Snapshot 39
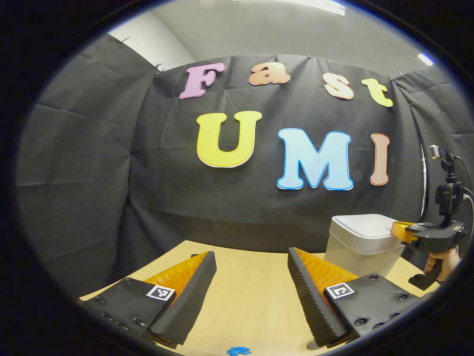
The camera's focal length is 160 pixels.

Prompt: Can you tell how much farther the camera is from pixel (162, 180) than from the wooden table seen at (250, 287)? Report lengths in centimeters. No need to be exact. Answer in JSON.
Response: {"value_cm": 42}

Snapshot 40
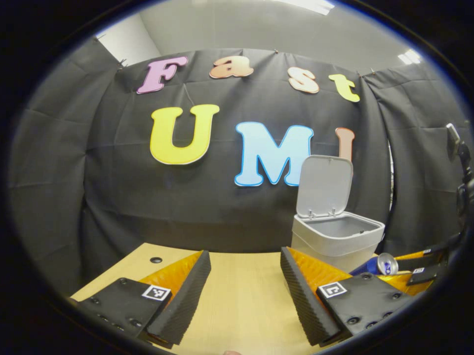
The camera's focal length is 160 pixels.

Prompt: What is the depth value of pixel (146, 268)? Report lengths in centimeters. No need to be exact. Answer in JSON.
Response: {"value_cm": 46}

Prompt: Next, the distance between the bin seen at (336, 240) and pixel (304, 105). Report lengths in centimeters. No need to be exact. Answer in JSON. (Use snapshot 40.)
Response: {"value_cm": 80}

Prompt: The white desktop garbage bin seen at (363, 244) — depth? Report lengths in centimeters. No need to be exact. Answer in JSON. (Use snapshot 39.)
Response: {"value_cm": 24}

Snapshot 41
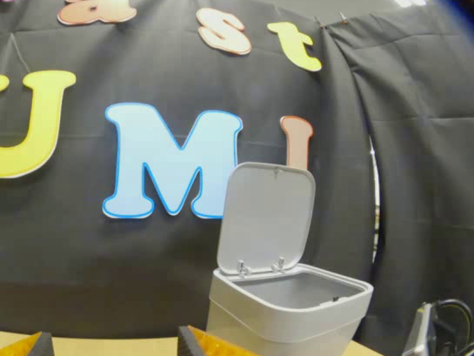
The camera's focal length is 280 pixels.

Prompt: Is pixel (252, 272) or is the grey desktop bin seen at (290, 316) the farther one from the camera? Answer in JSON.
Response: {"value": "pixel (252, 272)"}

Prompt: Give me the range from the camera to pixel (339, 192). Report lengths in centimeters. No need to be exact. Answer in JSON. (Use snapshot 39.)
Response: {"value_cm": 68}

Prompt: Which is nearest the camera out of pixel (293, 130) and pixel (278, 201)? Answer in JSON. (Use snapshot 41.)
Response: {"value": "pixel (278, 201)"}

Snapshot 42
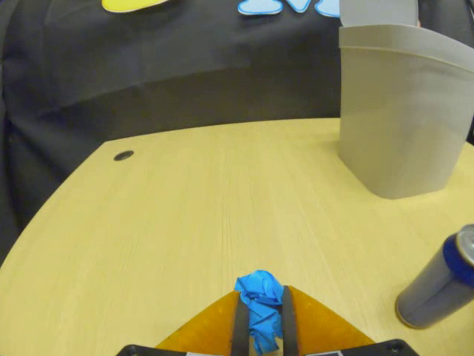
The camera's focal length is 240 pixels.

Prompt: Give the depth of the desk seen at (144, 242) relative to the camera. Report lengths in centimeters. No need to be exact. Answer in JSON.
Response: {"value_cm": 30}

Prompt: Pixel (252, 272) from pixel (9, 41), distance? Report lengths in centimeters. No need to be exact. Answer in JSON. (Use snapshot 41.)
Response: {"value_cm": 94}

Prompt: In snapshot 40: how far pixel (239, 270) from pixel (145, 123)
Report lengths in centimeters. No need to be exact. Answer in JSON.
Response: {"value_cm": 91}

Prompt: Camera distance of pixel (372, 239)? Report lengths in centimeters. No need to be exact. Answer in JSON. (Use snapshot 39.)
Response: {"value_cm": 23}

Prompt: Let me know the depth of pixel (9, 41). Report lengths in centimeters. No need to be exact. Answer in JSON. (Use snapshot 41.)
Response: {"value_cm": 53}

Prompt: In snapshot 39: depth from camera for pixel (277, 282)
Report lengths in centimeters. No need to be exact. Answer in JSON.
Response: {"value_cm": 46}

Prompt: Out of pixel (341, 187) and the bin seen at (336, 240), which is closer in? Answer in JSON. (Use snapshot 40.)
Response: {"value": "bin seen at (336, 240)"}

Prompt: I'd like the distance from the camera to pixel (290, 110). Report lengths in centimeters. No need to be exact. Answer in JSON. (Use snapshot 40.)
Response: {"value_cm": 74}

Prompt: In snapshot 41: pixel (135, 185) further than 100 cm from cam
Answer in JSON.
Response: {"value": false}

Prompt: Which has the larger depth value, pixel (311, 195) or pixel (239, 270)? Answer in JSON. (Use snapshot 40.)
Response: {"value": "pixel (239, 270)"}

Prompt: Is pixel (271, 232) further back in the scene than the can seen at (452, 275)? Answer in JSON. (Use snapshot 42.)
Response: {"value": true}

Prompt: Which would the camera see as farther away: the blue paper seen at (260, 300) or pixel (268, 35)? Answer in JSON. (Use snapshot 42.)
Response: {"value": "pixel (268, 35)"}

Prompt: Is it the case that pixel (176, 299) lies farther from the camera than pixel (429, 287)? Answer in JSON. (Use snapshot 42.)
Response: {"value": true}

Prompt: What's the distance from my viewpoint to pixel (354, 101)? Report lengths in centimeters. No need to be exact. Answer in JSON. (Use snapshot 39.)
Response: {"value_cm": 66}

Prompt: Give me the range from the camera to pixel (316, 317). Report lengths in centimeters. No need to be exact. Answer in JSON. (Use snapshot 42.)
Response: {"value_cm": 9}

